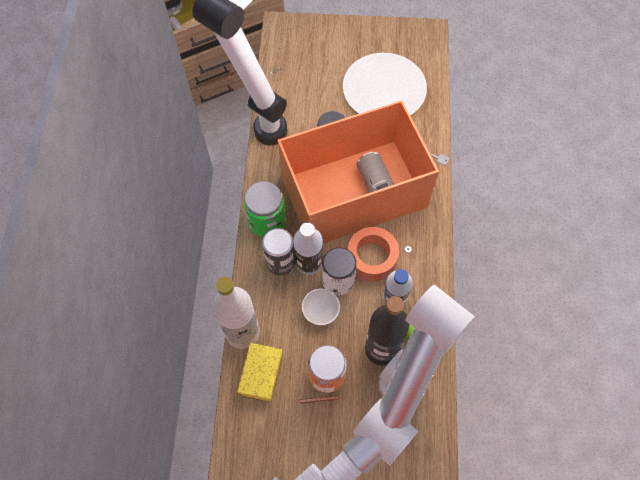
Operator: Of the bowl at (320, 306) and the bottle at (386, 332), which has the smaller depth? Tell me briefly.
Robot: The bottle.
Operator: Let me know the depth of the can at (279, 251). Measure in metres. Tell me briefly.
Robot: Depth: 1.44 metres.
Operator: Pixel (380, 321) and pixel (400, 223): which of them is farther from the lens? Tell me briefly.
Robot: Pixel (400, 223) is farther.
Operator: Which one is deeper in the image, pixel (519, 414) or pixel (302, 261)? Tell me briefly.
Robot: The farther one is pixel (519, 414).
